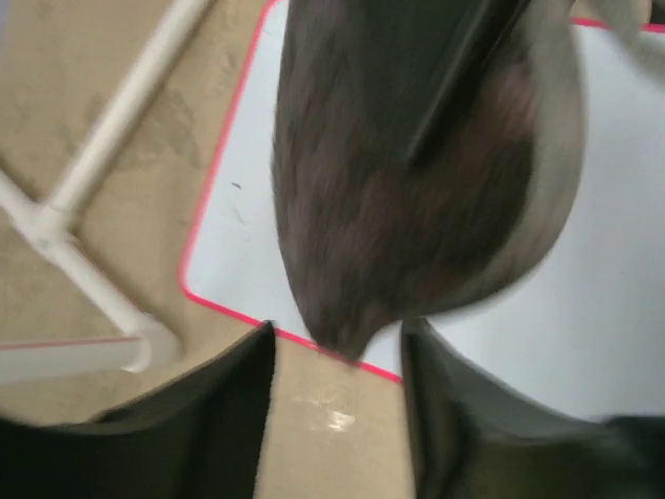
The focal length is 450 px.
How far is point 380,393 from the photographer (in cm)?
34.7

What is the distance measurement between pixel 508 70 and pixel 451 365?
63 mm

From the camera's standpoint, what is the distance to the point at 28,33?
565mm

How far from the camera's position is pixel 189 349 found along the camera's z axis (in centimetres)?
42.0

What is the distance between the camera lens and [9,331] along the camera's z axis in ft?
1.688

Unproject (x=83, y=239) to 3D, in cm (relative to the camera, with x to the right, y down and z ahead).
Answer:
(-25.9, -1.1, 48.9)

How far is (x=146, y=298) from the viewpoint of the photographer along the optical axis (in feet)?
1.463

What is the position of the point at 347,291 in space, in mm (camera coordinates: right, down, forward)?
(4, 11, 122)

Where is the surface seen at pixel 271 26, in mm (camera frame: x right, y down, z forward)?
(-57, -210, 429)

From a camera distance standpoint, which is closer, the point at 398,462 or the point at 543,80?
the point at 543,80

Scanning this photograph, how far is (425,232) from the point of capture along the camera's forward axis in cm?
9.8

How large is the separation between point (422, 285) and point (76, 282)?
16.97 inches

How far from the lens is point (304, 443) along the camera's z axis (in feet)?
1.201

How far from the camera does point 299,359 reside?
1.235 feet

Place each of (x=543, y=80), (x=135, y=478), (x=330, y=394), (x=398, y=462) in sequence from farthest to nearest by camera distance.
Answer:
(x=330, y=394) → (x=398, y=462) → (x=543, y=80) → (x=135, y=478)

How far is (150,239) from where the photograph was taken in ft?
1.489

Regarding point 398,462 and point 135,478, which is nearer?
point 135,478

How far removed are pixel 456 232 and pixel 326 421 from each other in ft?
1.001

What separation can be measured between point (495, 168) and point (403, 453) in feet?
0.997

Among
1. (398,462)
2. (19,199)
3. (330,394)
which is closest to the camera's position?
(398,462)

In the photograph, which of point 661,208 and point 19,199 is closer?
point 661,208

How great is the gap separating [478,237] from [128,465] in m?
0.071

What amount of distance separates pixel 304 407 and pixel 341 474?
0.193 ft
